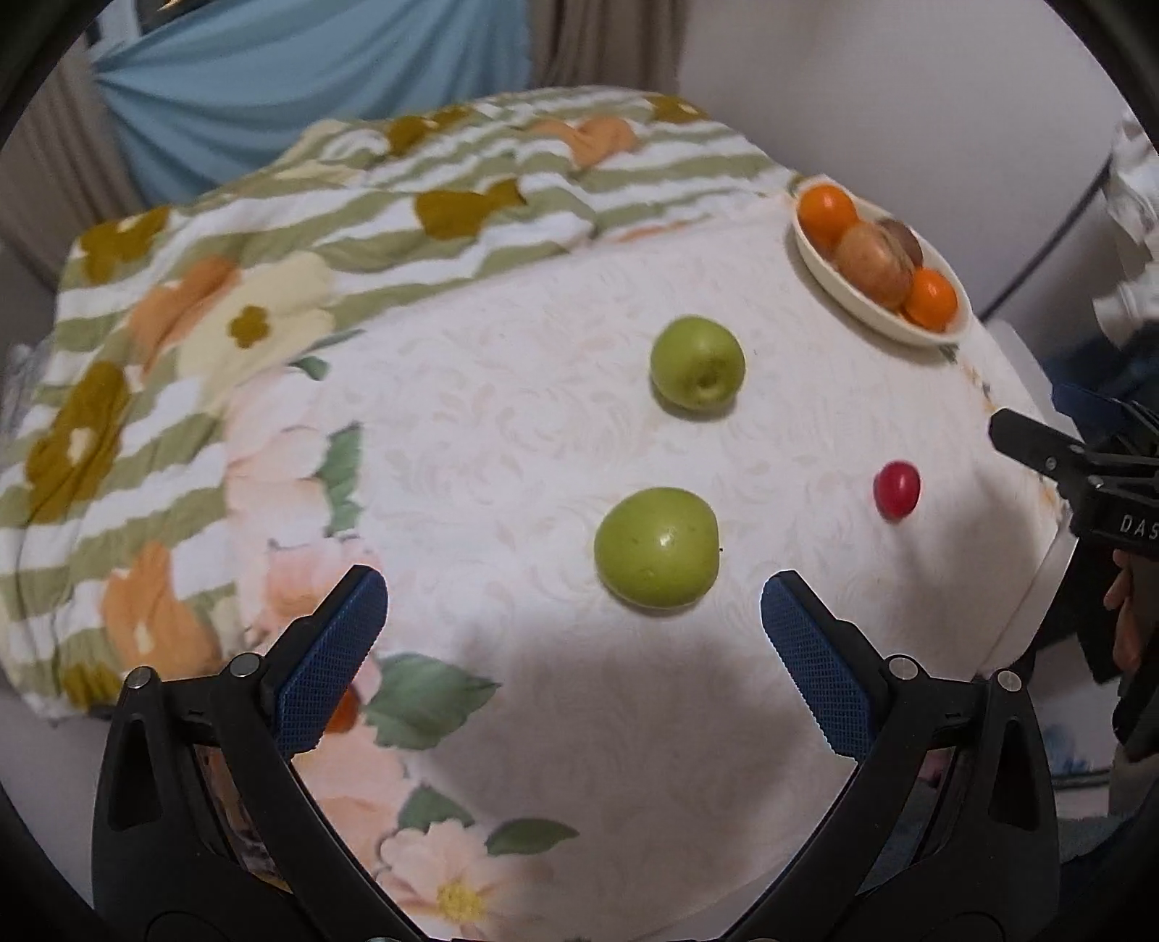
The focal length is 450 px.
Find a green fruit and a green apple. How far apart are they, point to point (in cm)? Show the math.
Green fruit: pixel (658, 544), depth ≈ 17.1 cm
Green apple: pixel (697, 361), depth ≈ 21.9 cm
Gap across the image ≈ 8.7 cm
Depth gap = 21.9 - 17.1 = 4.8 cm
Total distance = sqrt(gap across the image^2 + depth gap^2) = sqrt(8.7^2 + 4.8^2) = 9.9 cm
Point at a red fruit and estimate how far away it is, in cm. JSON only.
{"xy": [899, 482], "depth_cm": 21.2}
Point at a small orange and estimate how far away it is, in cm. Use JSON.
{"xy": [826, 211], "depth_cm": 28.9}
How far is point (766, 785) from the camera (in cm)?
15.6
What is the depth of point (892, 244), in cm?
25.5
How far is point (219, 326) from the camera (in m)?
0.48
